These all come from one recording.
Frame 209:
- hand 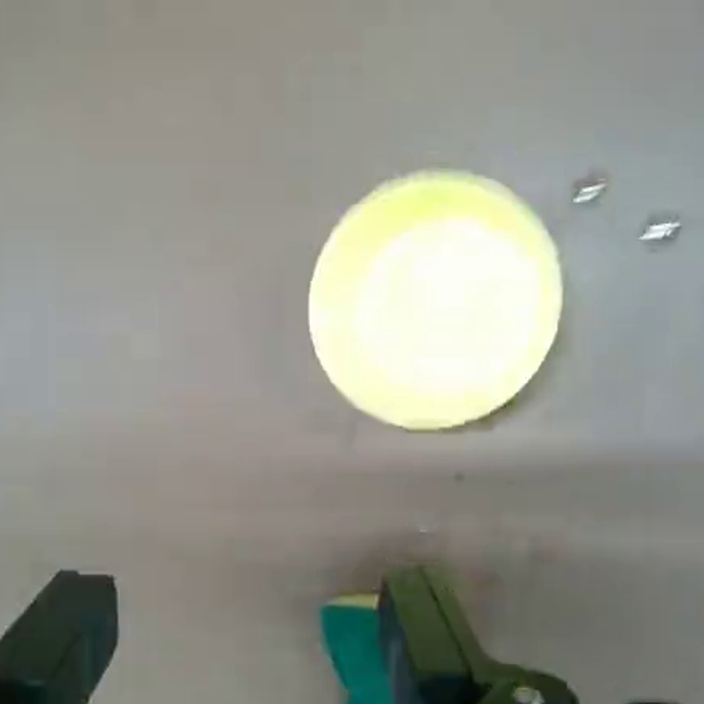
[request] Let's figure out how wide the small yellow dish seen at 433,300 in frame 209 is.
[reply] 12.1 cm
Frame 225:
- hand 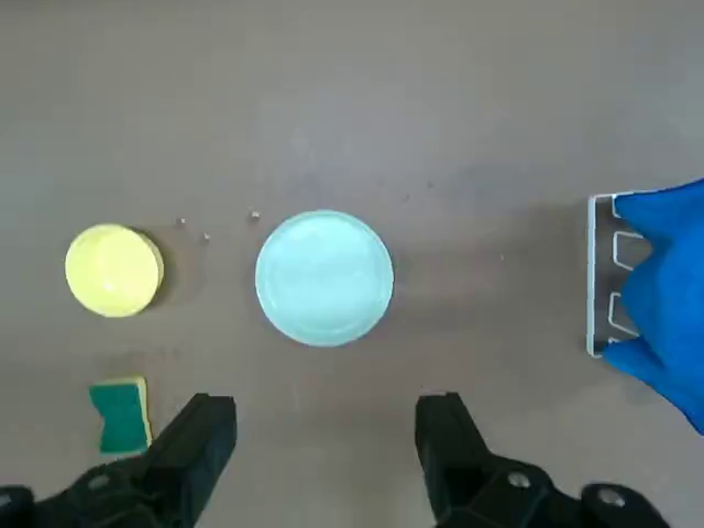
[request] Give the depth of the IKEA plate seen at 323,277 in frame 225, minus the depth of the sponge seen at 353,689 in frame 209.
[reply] 25.6 cm
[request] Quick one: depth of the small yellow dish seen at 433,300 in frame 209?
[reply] 33.2 cm
